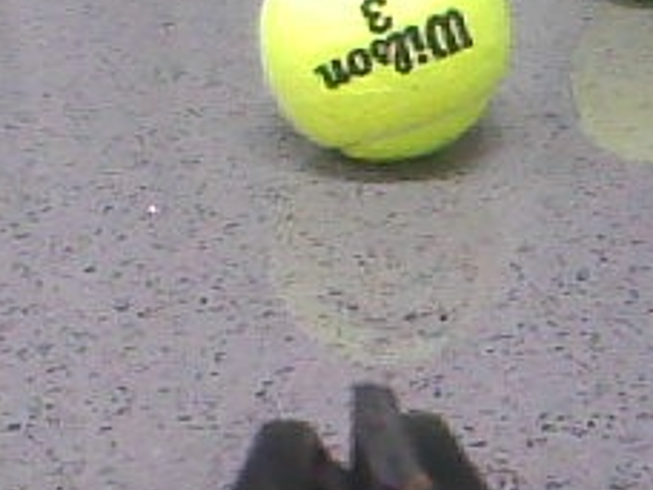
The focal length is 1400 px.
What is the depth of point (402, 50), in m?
0.358
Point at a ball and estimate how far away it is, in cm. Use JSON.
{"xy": [382, 18], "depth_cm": 35.7}
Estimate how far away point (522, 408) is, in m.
0.278
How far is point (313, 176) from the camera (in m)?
0.383
